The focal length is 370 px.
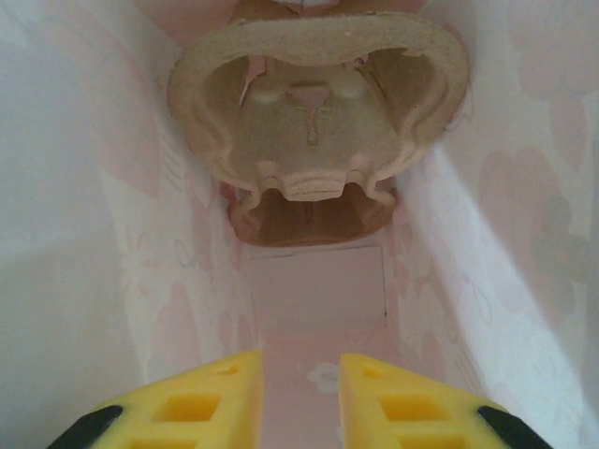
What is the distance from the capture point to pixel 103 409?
0.205 feet

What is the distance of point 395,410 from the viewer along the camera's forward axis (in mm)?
70

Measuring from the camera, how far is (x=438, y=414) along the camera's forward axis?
0.217ft

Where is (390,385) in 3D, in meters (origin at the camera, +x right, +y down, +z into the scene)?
(0.018, 0.031, 0.071)

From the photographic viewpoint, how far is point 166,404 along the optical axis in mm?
68

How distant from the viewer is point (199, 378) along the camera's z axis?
0.243 feet

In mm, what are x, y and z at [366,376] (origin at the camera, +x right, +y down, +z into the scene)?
(14, 31, 76)

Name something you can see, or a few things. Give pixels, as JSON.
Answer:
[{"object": "beige moulded-pulp cup carrier", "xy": [318, 112]}]

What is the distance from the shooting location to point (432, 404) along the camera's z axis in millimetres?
68

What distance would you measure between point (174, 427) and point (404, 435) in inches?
1.43

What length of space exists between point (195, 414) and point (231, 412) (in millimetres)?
14

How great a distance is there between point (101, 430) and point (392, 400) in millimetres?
50

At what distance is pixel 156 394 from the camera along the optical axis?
0.068 meters

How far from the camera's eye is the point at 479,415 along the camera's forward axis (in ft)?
0.198
